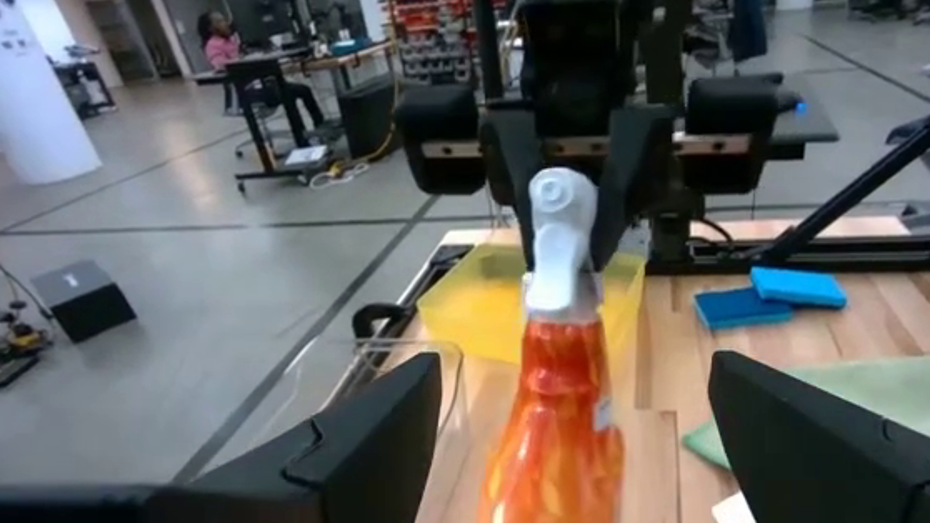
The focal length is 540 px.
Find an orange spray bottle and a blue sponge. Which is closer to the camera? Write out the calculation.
Orange spray bottle: pixel (552, 480), depth ~ 22.5 cm
Blue sponge: pixel (804, 288), depth ~ 67.3 cm
Compare the depths: 22.5 < 67.3
Closer: orange spray bottle
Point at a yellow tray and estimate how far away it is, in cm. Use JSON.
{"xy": [455, 315], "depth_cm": 66.1}
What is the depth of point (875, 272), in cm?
72.7
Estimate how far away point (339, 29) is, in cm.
502.1
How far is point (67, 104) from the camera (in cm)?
490.9
